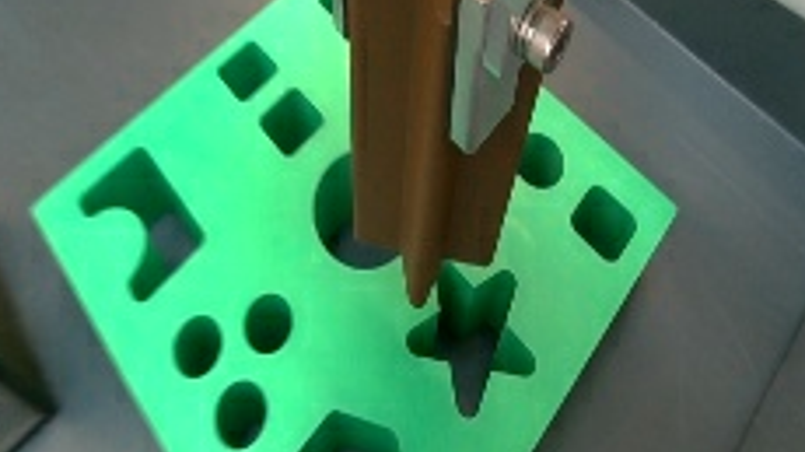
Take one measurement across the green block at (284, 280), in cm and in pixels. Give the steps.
Real size ≈ 24.6 cm
Endpoints: (90, 159), (538, 439)
Apparent size = √((538 - 90)² + (439 - 159)²) = 528 px
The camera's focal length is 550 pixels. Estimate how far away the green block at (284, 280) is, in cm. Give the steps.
Depth = focal length · real size / apparent size = 550 · 24.6 / 528 = 25.6 cm
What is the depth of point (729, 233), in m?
0.33
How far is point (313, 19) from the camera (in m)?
0.33
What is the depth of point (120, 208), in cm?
30.2
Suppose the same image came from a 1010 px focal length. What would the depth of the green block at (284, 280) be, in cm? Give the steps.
Depth = focal length · real size / apparent size = 1010 · 24.6 / 528 = 47.1 cm
